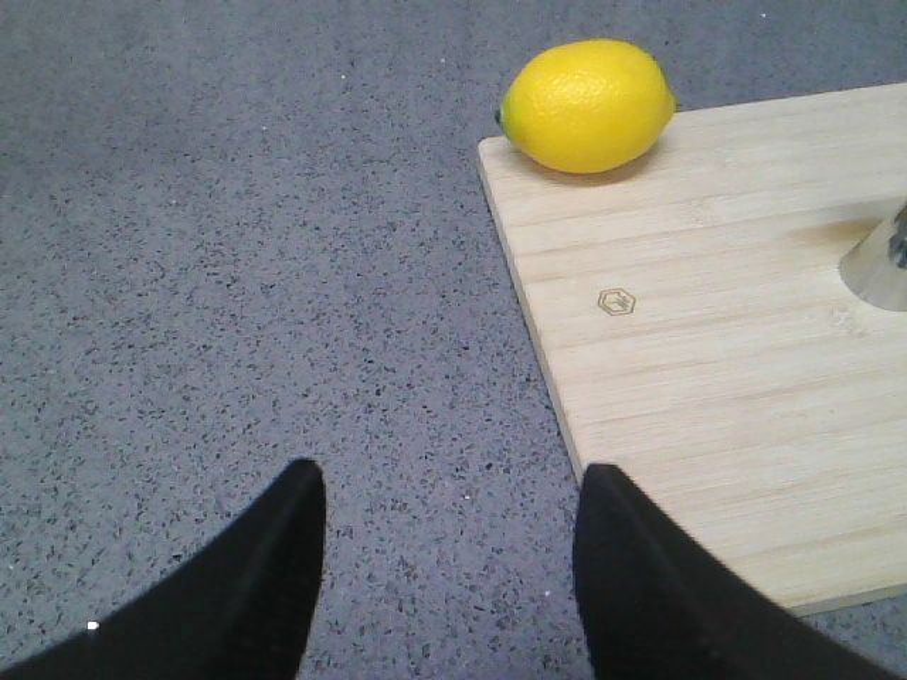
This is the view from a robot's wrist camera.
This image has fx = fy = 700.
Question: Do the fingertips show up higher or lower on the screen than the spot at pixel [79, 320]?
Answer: lower

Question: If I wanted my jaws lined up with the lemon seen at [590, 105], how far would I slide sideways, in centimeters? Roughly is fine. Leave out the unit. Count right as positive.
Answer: 7

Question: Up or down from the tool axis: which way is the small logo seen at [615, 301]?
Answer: down

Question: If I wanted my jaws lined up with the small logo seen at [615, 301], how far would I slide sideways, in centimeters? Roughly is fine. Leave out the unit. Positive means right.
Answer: 8

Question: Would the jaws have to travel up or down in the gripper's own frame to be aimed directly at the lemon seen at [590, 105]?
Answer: up

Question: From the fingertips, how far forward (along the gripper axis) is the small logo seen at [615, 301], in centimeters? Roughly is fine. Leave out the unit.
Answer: 20

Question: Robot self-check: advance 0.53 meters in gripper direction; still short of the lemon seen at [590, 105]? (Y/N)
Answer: N

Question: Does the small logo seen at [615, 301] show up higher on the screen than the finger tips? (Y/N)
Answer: Y

